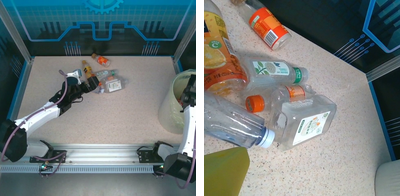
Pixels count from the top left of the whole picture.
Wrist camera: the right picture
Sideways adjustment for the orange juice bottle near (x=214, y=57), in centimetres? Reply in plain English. The side-to-side move that centers the gripper on the orange juice bottle near (x=214, y=57) is 16.8 centimetres left.
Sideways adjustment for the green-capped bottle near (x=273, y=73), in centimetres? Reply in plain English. The side-to-side move that centers the gripper on the green-capped bottle near (x=273, y=73) is 10.2 centimetres left.
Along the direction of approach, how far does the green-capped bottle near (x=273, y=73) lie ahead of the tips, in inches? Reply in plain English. Looking down the gripper's axis, the fingertips are behind the green-capped bottle near (x=273, y=73) by 8.8 inches.
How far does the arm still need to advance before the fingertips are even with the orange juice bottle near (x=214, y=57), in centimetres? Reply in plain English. The fingertips would draw level with the orange juice bottle near (x=214, y=57) after a forward move of 16.5 centimetres.
